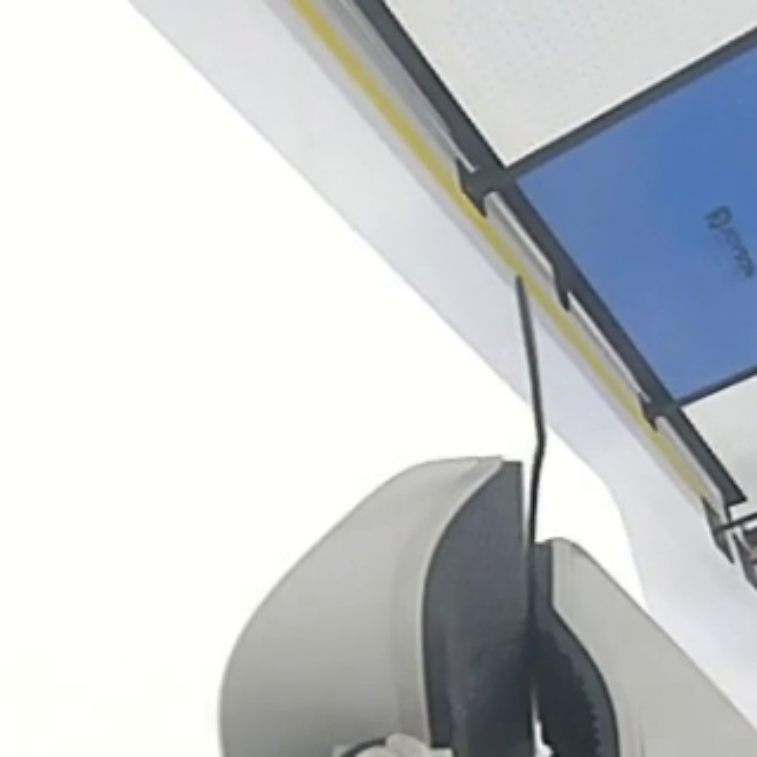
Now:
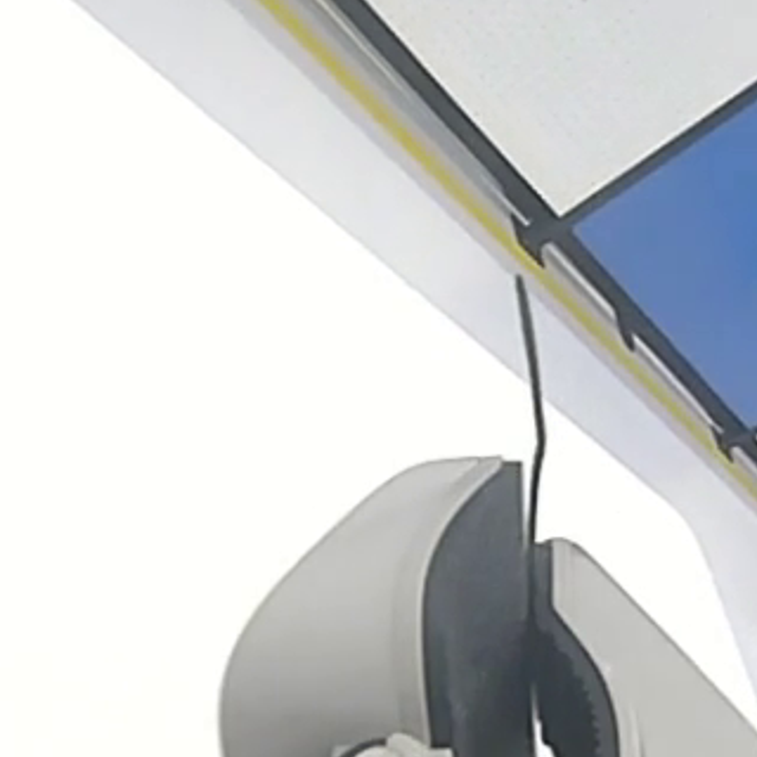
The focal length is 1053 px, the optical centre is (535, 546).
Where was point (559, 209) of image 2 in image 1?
[505, 158]
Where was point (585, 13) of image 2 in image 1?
out of view
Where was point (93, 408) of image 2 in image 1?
[19, 330]
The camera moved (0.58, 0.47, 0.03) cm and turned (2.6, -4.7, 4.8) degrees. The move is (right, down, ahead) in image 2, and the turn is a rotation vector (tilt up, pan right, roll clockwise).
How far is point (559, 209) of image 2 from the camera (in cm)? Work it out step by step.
Match in image 1: (505, 158)
Lens distortion: small
With the camera's turn undone = (505, 158) rotated by (-2.6, 4.7, -4.8) degrees = (561, 212)
Disparity in y = 212 - 209 = 3 px, too small to triangulate
Depth by eye ≈ 283.4 cm
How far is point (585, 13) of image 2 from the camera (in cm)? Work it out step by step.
Match in image 1: out of view, so can't triangulate
Depth by eye ≈ 238.7 cm
